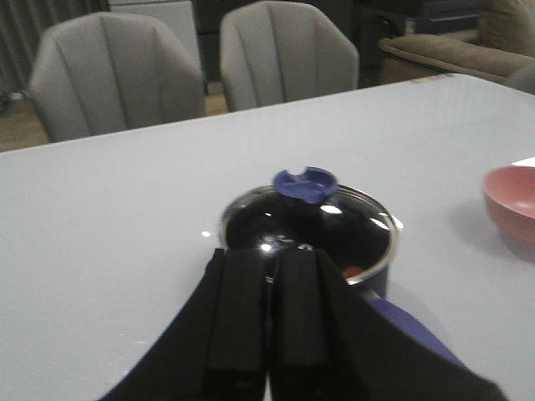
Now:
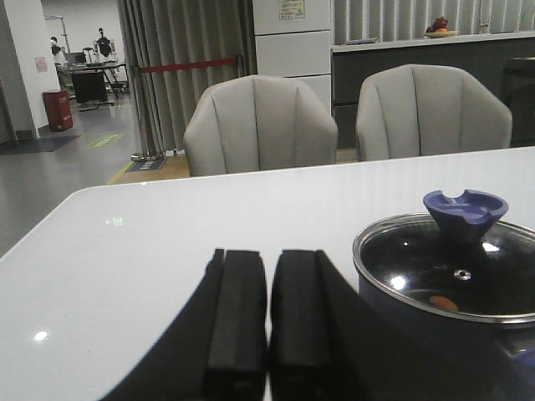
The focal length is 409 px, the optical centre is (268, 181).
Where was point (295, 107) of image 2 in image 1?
[154, 50]
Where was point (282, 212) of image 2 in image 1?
[152, 179]
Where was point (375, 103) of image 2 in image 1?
[237, 44]
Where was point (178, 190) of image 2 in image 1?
[31, 164]
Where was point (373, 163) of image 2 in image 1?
[235, 115]
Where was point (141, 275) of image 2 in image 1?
[4, 274]
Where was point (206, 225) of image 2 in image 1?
[71, 205]
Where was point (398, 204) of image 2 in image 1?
[261, 158]
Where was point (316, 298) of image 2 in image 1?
on the gripper
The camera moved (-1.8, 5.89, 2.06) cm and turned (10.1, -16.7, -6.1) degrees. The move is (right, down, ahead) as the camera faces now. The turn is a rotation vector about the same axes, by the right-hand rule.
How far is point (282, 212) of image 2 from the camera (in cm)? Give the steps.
Match in image 1: (152, 179)
Lens distortion: small
Corrected for the turn = (152, 179) rotated by (-10.1, 16.7, 6.1) degrees = (271, 245)
Parallax in y = 245 - 212 = 33 px
Pixels from centre = 245 - 181 = 64 px
Depth = (focal length * move down - pixels from centre * move ahead) / parallax = (409 * 5.89 - 64 * 2.06) / 33 = (2409.01 - 131.84) / 33 = 2277.17 / 33 = 69.0 cm
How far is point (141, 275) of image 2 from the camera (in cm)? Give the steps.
Match in image 1: (4, 274)
Lens distortion: small
Corrected for the turn = (4, 274) rotated by (-10.1, 16.7, 6.1) degrees = (131, 315)
Parallax in y = 315 - 275 = 40 px
Pixels from centre = 315 - 181 = 134 px
Depth = (focal length * move down - pixels from centre * move ahead) / parallax = (409 * 5.89 - 134 * 2.06) / 40 = (2409.01 - 276.04) / 40 = 2132.97 / 40 = 53.3 cm
